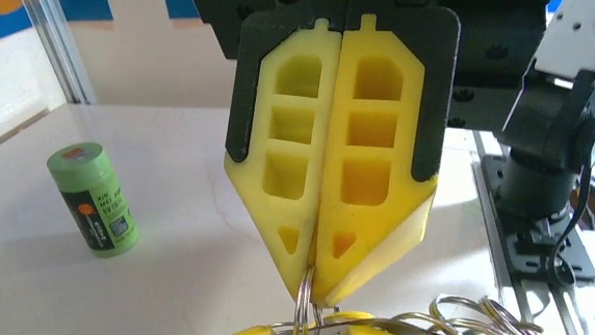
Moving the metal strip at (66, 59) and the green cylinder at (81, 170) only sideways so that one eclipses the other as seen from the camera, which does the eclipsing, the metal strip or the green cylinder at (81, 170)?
the green cylinder
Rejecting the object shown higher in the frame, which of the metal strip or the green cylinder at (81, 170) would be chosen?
the green cylinder
